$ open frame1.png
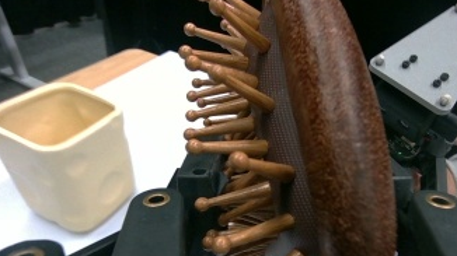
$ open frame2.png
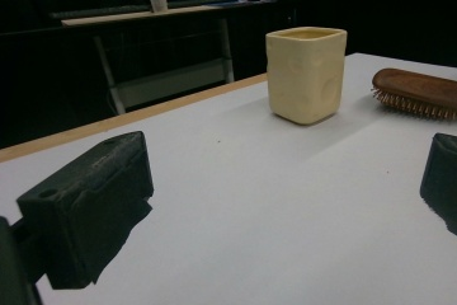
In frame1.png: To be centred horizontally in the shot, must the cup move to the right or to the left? right
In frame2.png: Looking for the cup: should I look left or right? right
